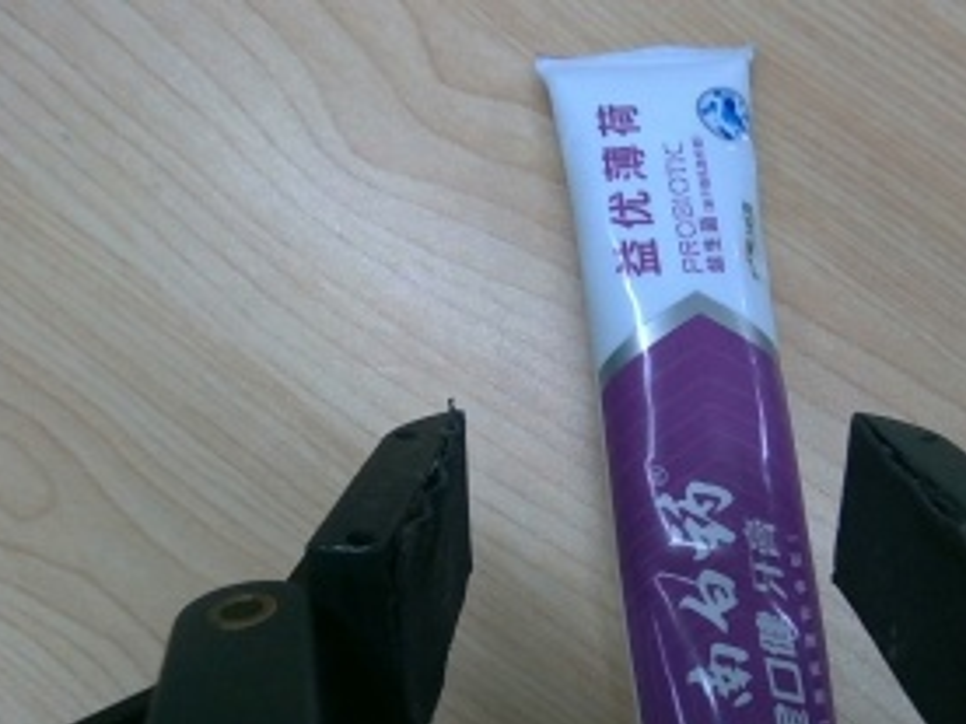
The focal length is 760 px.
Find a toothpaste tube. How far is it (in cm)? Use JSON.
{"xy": [649, 103], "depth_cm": 15.0}
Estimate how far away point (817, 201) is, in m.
0.161
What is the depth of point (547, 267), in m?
0.157
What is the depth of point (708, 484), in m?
0.129
